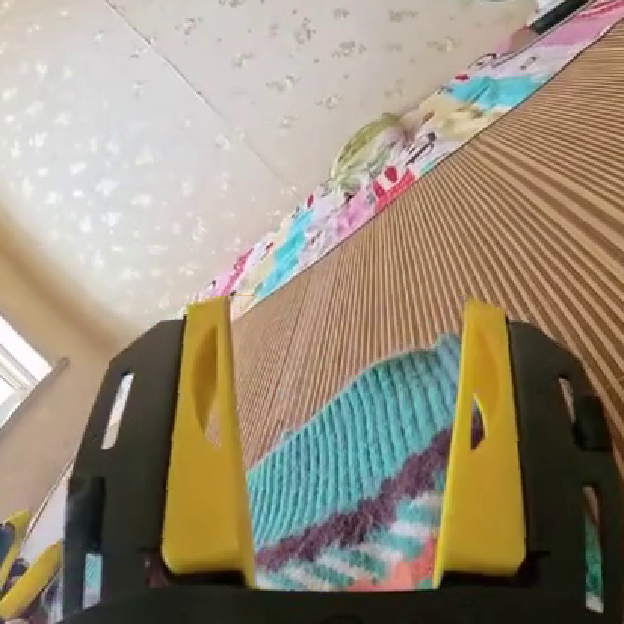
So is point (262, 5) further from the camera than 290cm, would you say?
no
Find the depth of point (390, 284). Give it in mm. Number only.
498
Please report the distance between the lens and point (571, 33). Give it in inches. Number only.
27.7
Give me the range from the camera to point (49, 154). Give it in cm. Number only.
164.9
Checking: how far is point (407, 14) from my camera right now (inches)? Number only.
47.7
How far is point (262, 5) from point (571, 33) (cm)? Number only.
105.2
